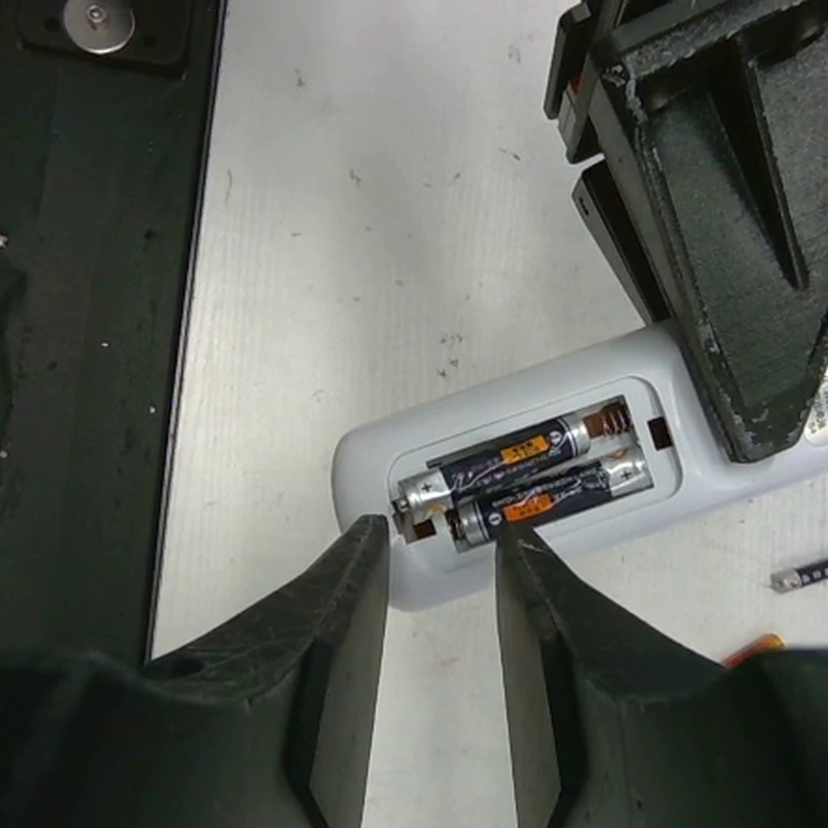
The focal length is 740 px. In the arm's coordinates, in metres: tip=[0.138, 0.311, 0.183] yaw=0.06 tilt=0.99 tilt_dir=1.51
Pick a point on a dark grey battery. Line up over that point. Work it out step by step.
Dark grey battery: pixel (584, 486)
Where the gripper would land: (433, 538)
Gap right in the picture ≈ 0.031 m
Gap up in the picture ≈ 0.011 m
Picture right, in the arm's axes = (cos(yaw), sin(yaw)) = (cos(0.06), sin(0.06)) = (0.998, 0.060)
Picture up, in the arm's axes = (-sin(yaw), cos(yaw)) = (-0.060, 0.998)
Move = gap right × picture right + gap up × picture up = 0.031 × (0.998, 0.060) + 0.011 × (-0.060, 0.998) = (0.030, 0.013) m
New position = tip + move = (0.138, 0.311) + (0.030, 0.013) = (0.168, 0.324) m
Distance to move = √(0.030² + 0.013²) = 0.033 m
Lined up already (within 0.02 m)? 0.033 ≥ 0.02, so no
